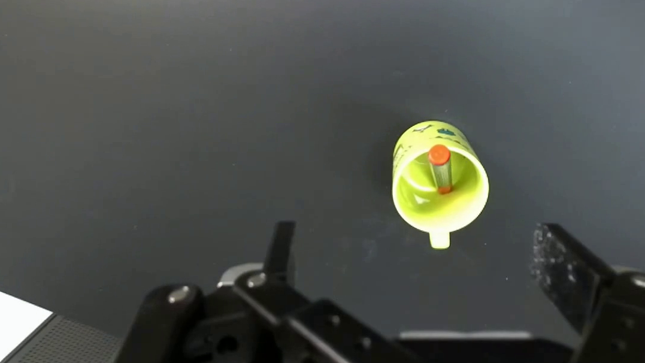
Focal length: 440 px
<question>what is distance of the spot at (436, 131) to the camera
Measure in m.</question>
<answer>0.427</answer>
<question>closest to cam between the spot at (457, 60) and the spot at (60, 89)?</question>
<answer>spot at (457, 60)</answer>
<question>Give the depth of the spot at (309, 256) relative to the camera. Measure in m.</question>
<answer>0.562</answer>
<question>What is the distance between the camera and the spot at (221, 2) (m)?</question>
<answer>0.458</answer>
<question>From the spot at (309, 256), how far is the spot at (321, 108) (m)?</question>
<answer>0.192</answer>
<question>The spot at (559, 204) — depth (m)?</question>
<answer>0.488</answer>
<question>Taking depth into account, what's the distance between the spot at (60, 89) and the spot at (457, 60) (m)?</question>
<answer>0.448</answer>
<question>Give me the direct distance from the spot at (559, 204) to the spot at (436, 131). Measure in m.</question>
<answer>0.183</answer>
